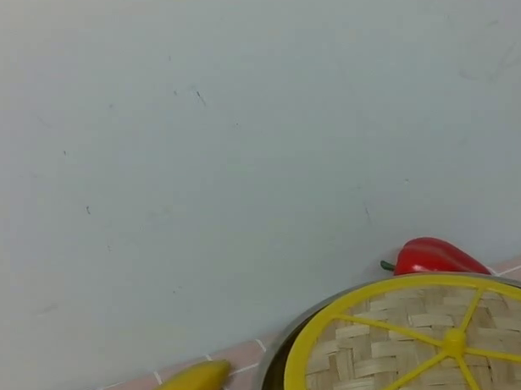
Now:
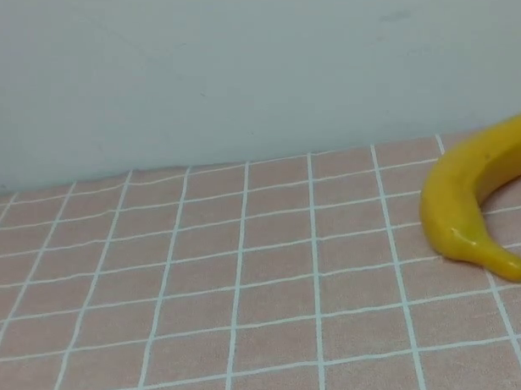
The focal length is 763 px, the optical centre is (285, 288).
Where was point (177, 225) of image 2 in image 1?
out of view
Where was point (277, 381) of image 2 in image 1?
out of view
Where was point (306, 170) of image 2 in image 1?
out of view
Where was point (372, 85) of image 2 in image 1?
[35, 360]
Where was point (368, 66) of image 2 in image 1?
[28, 348]
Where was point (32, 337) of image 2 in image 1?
out of view
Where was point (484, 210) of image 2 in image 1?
out of view
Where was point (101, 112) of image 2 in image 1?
out of view
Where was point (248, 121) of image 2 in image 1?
out of view
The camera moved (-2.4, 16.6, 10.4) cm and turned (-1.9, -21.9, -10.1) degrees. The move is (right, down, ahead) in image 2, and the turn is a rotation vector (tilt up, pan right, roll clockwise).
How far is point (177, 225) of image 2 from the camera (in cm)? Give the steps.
Match in image 1: out of view, so can't triangulate
Depth ≈ 51.0 cm
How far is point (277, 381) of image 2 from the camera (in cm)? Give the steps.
Match in image 1: out of view, so can't triangulate
Depth ≈ 36.6 cm
